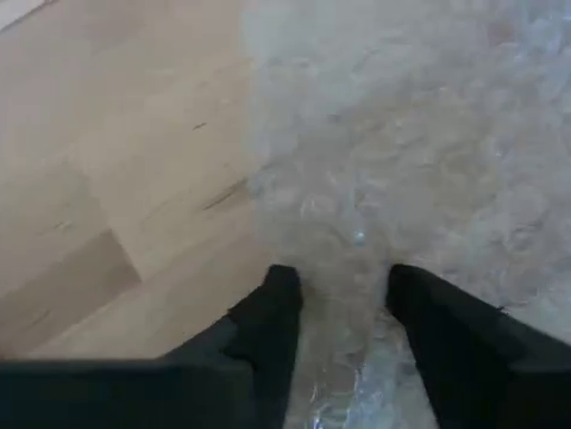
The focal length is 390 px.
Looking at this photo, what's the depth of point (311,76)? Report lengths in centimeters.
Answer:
About 10.5 cm
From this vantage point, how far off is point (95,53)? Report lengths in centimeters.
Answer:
About 10.8 cm
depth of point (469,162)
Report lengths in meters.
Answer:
About 0.099 m
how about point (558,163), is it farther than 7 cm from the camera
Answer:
Yes
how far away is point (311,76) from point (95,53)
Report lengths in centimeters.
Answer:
About 5.8 cm
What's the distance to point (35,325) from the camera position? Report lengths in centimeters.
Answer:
About 10.6 cm
